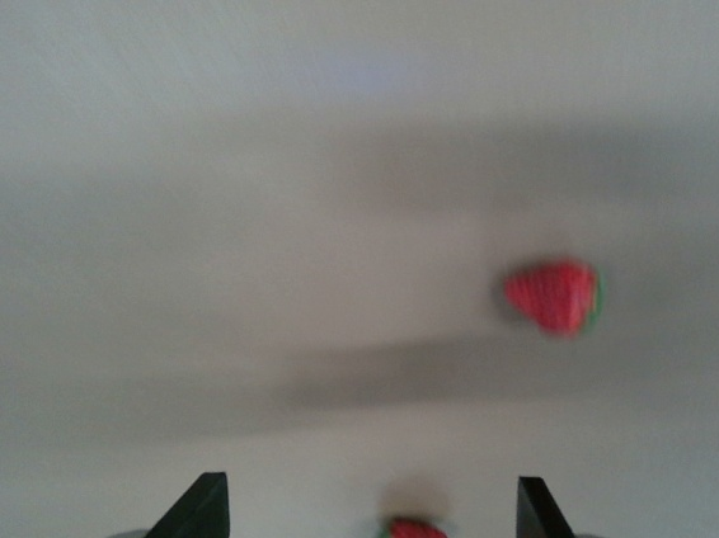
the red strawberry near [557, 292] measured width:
1.2 in
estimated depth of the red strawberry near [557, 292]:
7.5 in
